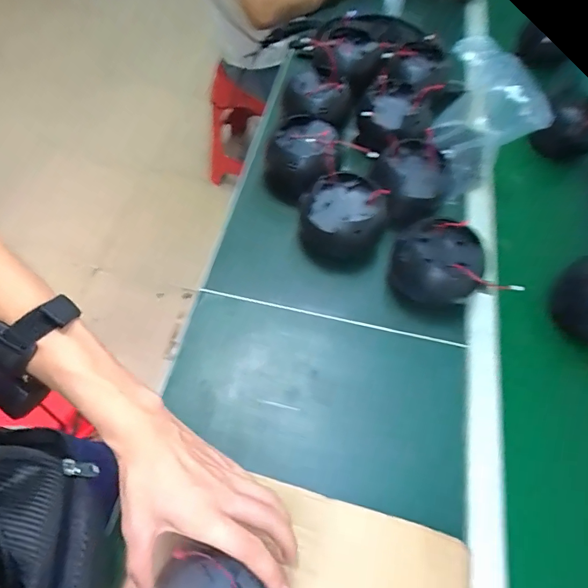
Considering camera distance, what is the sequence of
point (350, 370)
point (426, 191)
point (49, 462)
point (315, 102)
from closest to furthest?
point (49, 462) < point (350, 370) < point (426, 191) < point (315, 102)

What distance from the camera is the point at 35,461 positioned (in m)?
0.329

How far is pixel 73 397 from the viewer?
0.996 feet

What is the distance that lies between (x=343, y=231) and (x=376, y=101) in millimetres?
273

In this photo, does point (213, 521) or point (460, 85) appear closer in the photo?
point (213, 521)

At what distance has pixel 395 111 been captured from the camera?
0.719m

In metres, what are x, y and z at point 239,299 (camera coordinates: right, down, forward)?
(-0.081, 0.009, 0.602)

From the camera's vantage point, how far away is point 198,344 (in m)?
0.577

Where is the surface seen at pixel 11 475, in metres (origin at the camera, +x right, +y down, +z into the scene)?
(-0.219, 0.141, 0.314)

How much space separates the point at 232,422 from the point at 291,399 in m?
0.081

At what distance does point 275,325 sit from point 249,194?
0.894ft

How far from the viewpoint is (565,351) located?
0.599 meters

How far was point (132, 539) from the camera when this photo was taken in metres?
0.307

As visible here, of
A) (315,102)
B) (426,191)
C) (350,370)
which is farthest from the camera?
(315,102)

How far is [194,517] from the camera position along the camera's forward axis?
11.83 inches

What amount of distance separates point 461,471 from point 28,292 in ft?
1.698

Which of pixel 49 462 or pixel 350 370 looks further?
pixel 350 370

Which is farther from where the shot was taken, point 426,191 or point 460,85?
point 460,85

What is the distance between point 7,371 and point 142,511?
156 mm

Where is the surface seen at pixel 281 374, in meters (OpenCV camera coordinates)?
(-0.017, 0.109, 0.549)

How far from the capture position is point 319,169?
615 mm

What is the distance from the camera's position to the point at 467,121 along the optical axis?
2.355 feet

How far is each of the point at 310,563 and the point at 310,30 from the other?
3.161 feet
